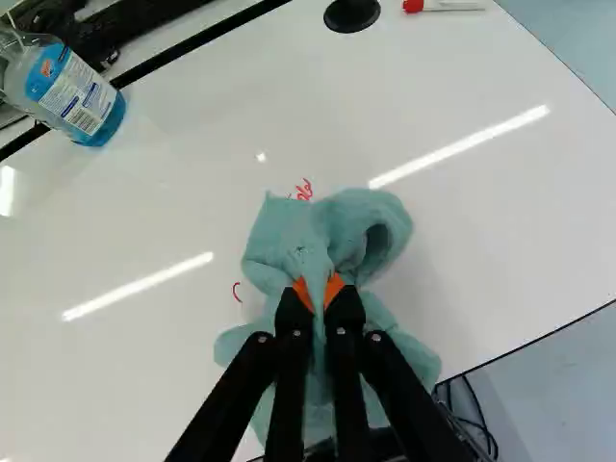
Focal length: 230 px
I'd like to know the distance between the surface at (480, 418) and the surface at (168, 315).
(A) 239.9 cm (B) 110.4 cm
B

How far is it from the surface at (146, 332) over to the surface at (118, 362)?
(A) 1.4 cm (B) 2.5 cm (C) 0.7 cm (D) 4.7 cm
D

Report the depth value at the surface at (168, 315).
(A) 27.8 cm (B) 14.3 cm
A

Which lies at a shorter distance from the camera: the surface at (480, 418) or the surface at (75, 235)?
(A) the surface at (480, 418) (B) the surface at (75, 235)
B

